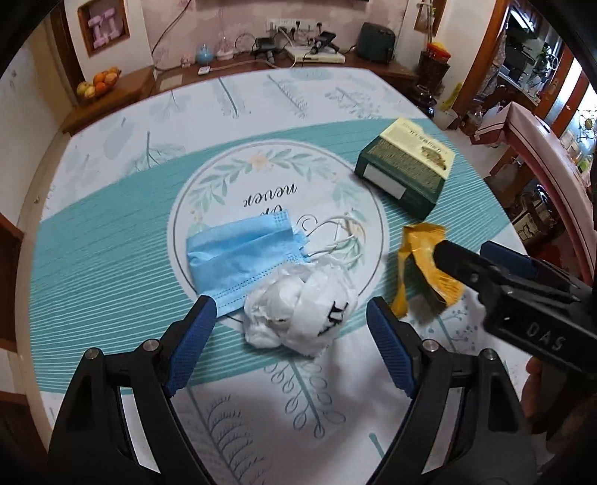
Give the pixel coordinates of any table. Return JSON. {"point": [112, 231]}
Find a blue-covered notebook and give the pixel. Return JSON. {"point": null}
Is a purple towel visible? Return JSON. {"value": false}
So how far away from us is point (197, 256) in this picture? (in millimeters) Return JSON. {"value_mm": 155}
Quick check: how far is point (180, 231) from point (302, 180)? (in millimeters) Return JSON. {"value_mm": 128}
